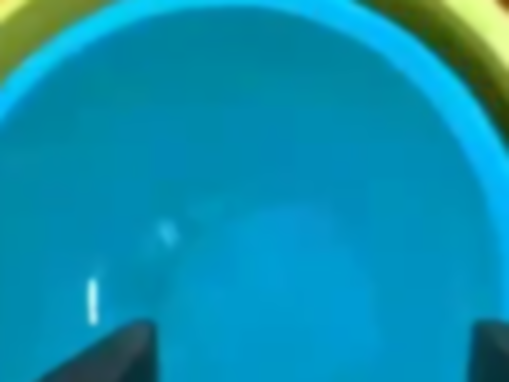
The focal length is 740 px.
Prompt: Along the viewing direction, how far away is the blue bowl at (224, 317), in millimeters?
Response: The blue bowl at (224, 317) sits about 219 mm away.

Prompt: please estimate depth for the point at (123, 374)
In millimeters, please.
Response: Close to 85 mm.

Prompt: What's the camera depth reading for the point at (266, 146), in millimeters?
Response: Roughly 211 mm.

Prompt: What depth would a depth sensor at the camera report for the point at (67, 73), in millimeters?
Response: Looks like 203 mm.

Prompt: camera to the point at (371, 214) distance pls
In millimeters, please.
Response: About 200 mm.

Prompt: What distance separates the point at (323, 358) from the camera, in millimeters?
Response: It's roughly 203 mm from the lens.

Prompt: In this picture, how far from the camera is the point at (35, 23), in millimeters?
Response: Close to 208 mm.

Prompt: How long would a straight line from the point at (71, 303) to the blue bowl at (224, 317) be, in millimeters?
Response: Somewhere around 45 mm.

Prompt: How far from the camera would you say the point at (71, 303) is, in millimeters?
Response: It's about 212 mm away.

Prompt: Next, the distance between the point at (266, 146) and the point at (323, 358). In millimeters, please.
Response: Roughly 62 mm in a straight line.

